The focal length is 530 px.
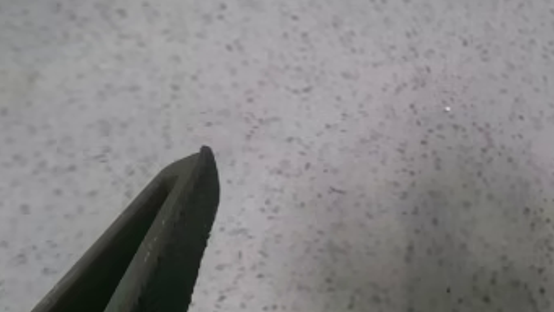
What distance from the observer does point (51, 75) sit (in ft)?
1.02

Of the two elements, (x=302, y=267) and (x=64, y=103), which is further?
(x=64, y=103)

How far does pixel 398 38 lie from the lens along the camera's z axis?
290 millimetres

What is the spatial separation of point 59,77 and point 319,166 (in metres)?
0.15

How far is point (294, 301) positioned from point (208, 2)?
6.98 inches

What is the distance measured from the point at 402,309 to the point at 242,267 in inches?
3.05

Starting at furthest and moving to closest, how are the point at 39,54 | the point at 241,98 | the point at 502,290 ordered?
the point at 39,54 > the point at 241,98 > the point at 502,290

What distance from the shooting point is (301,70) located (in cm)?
29.1

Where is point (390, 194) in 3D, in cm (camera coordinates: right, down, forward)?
(5.6, 1.9, 25.5)

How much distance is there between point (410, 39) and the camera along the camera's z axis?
289 mm

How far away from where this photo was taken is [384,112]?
0.896ft

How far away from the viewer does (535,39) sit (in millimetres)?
277

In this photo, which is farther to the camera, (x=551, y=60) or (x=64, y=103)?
(x=64, y=103)

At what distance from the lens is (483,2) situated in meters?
0.29

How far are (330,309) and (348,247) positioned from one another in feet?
0.10

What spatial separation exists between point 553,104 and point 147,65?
219 millimetres

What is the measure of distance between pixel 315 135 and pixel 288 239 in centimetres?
5.6

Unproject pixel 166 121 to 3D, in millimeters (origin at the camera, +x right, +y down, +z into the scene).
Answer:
(-56, -18, 291)

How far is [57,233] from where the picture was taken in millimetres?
274

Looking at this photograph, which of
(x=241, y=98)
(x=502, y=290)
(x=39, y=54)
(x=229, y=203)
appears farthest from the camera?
(x=39, y=54)

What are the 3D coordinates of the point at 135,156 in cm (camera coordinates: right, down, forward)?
(-7.0, 0.1, 28.5)

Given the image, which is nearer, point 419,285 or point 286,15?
point 419,285

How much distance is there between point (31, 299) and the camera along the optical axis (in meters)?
0.26
